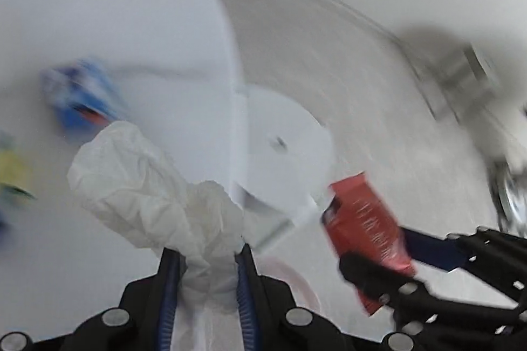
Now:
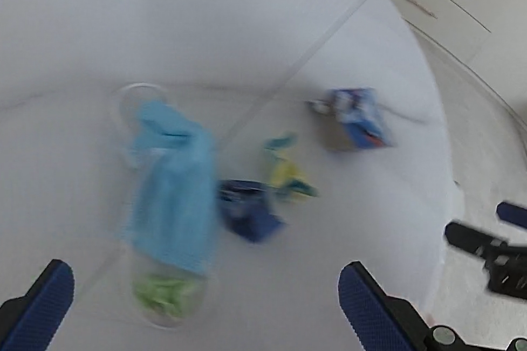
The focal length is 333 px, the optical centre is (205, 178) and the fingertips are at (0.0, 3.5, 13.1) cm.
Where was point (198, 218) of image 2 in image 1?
out of view
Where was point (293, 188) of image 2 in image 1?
[11, 192]
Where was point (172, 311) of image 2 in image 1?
out of view
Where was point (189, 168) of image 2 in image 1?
out of view
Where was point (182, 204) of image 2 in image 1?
out of view
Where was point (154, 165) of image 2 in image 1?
out of view
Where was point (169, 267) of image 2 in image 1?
out of view
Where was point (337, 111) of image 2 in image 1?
[48, 94]
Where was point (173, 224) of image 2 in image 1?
out of view
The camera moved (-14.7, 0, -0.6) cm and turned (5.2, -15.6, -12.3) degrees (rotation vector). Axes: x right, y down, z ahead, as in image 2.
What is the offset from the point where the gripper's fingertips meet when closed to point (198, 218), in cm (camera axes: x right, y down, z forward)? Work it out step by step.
Same point in image 1: out of view, so can't triangulate
Depth by eye ~ 22.3 cm
Right of the camera = (x - centre x) * depth / focal length = (198 - 205) * 22.3 / 333 = -0.5 cm
Down from the camera = (y - centre y) * depth / focal length = (218 - 178) * 22.3 / 333 = 2.7 cm
Offset = (right, down, depth) - fingertips = (-0.5, 2.7, 22.3) - (0.0, 3.5, 13.1) = (-0.5, -0.8, 9.2) cm
Would closing now pinch that exact spot? no
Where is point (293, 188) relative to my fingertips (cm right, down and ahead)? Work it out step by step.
Same point in image 1: (11, 192)
Lens distortion: too large to triangulate
Depth by eye ~ 24.5 cm
Right of the camera ~ 6.7 cm
Down from the camera ~ 0.8 cm
Offset = (right, down, depth) - fingertips = (6.7, 0.8, 24.5) - (0.0, 3.5, 13.1) = (6.7, -2.7, 11.4) cm
Would closing now pinch that exact spot? no
